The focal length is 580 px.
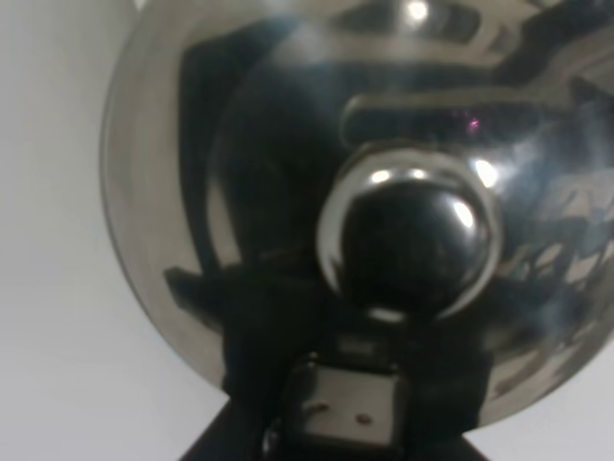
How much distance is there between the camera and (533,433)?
26.6cm

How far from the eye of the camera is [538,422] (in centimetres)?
26.0

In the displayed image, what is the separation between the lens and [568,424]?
0.252 meters

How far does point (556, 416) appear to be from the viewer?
252mm

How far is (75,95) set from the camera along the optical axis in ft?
0.902

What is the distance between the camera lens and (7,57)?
0.904 feet

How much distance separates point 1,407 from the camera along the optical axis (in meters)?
0.285

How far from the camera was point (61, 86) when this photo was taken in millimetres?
275

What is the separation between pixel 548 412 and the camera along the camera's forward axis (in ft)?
0.827
